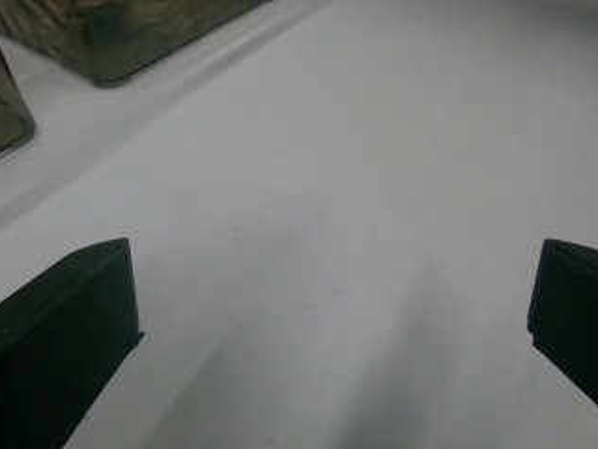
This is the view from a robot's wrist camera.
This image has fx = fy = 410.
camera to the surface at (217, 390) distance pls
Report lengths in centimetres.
11.3 cm or so.

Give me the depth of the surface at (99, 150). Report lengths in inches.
6.5 in or so.

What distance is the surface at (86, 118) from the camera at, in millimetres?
Approximately 177 mm.

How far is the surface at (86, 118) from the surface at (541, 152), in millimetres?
Somewhere around 215 mm.

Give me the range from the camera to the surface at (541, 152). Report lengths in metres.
The depth is 0.199 m.

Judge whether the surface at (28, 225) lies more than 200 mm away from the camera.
No

